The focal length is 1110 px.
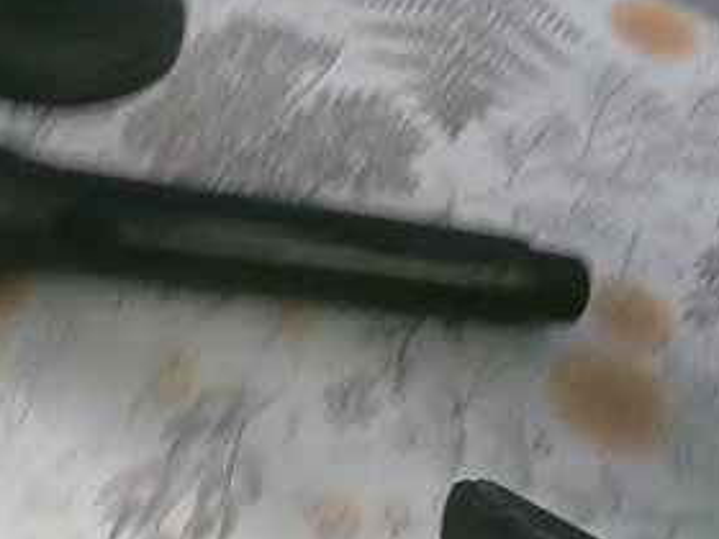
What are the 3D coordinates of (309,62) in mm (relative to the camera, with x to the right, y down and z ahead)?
(-21, -80, 443)

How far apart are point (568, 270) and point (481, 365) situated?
4.0 centimetres

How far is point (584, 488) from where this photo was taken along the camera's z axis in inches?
13.64

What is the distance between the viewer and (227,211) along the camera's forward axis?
0.332 meters

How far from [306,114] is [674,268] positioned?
5.63 inches

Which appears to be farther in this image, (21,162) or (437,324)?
(437,324)

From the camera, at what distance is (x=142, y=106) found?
400 mm

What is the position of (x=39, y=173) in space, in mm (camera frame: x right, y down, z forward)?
(-93, -28, 312)

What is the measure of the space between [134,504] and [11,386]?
51 millimetres

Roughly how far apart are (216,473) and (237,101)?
6.32 inches

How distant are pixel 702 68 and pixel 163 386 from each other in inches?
11.89

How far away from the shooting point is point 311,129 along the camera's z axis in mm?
418

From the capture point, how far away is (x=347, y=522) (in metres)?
0.313

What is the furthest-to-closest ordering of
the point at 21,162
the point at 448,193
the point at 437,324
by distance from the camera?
1. the point at 448,193
2. the point at 437,324
3. the point at 21,162

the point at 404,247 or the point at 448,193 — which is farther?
the point at 448,193

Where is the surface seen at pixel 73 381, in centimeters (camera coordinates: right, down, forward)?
(-8.4, 3.3, 31.5)

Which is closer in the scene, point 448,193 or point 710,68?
point 448,193

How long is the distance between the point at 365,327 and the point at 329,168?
72 mm

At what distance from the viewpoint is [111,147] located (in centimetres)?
38.2

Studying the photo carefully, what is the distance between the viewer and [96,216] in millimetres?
313

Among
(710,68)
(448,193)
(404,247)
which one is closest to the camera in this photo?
(404,247)

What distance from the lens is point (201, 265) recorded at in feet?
1.072

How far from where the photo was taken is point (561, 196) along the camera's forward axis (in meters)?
0.432
